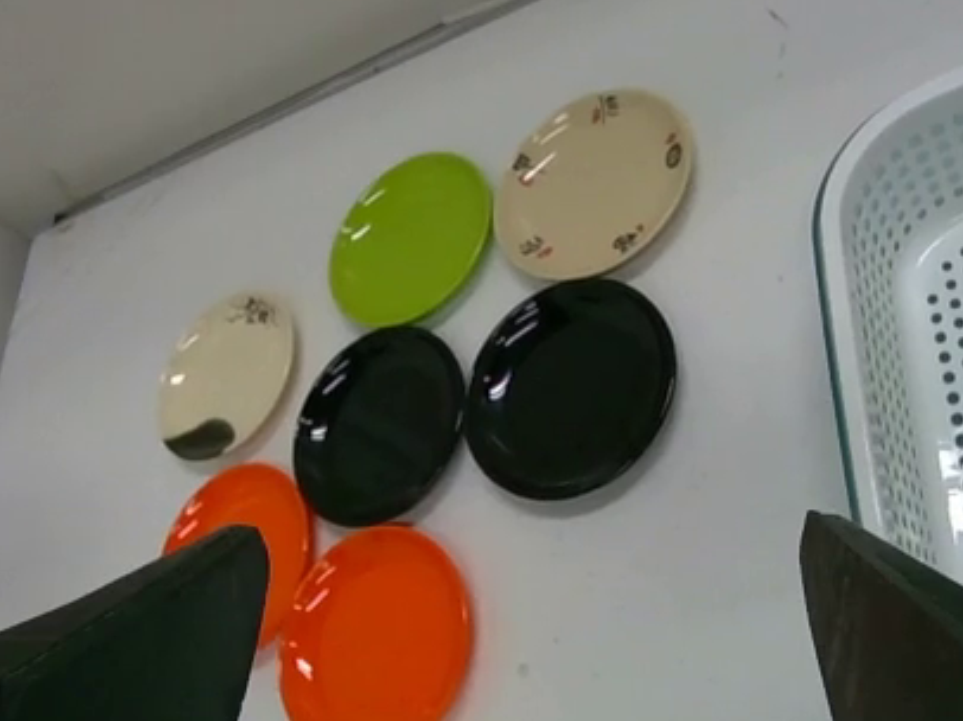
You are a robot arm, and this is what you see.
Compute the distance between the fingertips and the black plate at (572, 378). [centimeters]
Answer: My estimate: 45.0 cm.
